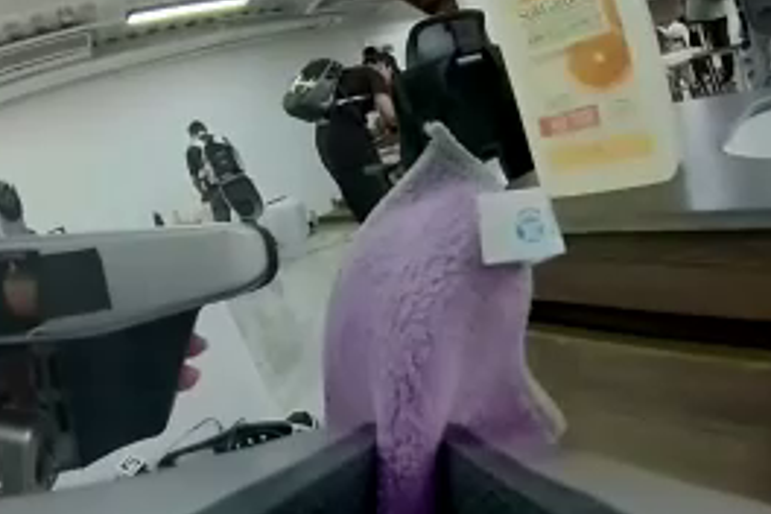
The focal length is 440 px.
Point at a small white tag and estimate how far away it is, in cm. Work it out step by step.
Location: (521, 229)
Edge pixels: (479, 229), (555, 223)
Span in the image = √((555 − 479)² + (229 − 223)²) = 76 px
True span ≈ 2.0 cm
Distance from the camera = focal length × true span ÷ span in the image = 440 × 2.0 ÷ 76 = 11.6 cm
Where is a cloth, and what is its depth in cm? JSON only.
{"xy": [422, 337], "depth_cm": 10.3}
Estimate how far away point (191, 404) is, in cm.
130.2
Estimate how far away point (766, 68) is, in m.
2.609
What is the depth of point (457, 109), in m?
1.396
